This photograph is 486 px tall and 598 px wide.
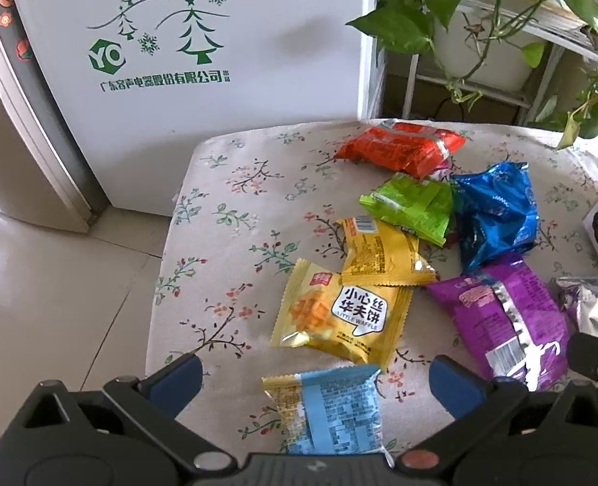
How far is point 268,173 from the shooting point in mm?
343

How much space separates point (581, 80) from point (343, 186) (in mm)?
377

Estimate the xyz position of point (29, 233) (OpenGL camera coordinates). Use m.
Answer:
(-0.710, 0.043, -0.728)

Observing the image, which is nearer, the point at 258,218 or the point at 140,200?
the point at 258,218

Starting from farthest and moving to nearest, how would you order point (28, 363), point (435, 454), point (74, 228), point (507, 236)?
point (74, 228) > point (28, 363) > point (507, 236) > point (435, 454)

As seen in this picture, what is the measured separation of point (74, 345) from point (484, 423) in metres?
0.68

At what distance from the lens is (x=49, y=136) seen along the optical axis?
0.53 metres

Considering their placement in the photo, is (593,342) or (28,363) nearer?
(593,342)

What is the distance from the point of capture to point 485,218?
0.23m

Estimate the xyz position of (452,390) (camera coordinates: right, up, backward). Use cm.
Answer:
(5.4, -5.2, -10.9)

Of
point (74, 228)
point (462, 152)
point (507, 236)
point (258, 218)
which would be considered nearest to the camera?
point (507, 236)

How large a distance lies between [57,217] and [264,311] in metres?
0.67

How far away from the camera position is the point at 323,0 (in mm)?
281

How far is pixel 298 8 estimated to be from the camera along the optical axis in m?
0.29

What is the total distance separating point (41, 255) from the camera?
678 mm

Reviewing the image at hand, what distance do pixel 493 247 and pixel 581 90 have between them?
29.9 centimetres

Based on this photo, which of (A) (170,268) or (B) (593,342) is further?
(A) (170,268)

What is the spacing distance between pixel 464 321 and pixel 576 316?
0.327ft

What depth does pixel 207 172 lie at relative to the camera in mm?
349

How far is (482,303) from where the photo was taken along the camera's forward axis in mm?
200

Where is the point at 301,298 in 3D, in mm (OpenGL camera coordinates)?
(1, -37, -232)

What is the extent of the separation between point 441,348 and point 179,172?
47.8 centimetres

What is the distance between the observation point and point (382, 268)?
0.769 feet
